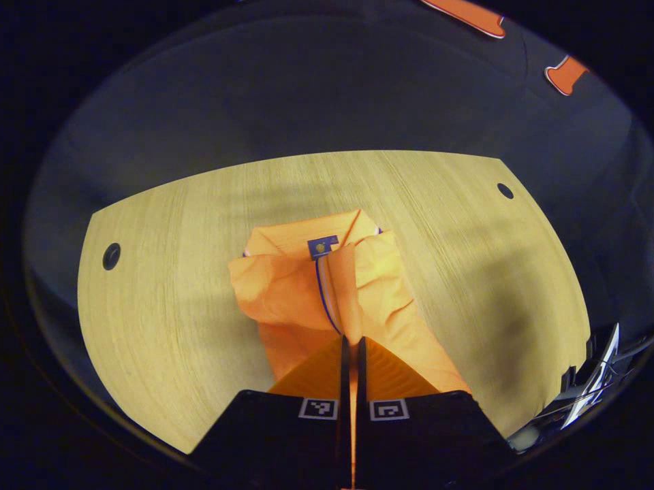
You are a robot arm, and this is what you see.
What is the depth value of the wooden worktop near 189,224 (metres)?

0.314 m.

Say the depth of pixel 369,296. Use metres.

0.253 m.

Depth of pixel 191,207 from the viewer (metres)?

0.330 m.

